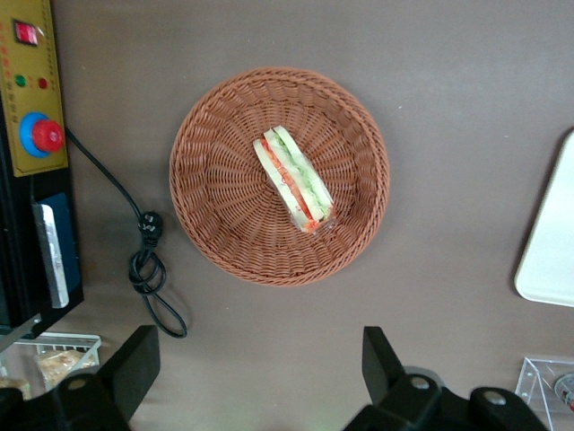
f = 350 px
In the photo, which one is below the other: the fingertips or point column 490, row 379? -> Point column 490, row 379 appears below the fingertips in the photo.
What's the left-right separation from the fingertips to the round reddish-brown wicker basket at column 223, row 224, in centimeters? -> Roughly 9 cm to the left for the round reddish-brown wicker basket at column 223, row 224.
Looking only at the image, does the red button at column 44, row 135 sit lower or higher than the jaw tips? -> The red button at column 44, row 135 is higher in the image.
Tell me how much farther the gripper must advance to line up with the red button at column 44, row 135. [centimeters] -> Around 30 cm to go.
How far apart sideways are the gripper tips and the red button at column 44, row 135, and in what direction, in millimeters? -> Approximately 300 mm to the left.
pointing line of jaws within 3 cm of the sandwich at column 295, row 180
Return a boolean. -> False
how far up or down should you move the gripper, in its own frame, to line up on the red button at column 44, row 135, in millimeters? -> The TCP, moving up or down in the gripper's frame to center on the red button at column 44, row 135, needs to go 113 mm up.
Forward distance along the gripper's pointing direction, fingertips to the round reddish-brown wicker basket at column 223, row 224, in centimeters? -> Looks like 37 cm.
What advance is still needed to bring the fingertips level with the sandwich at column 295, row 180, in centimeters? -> That'd be 27 cm.
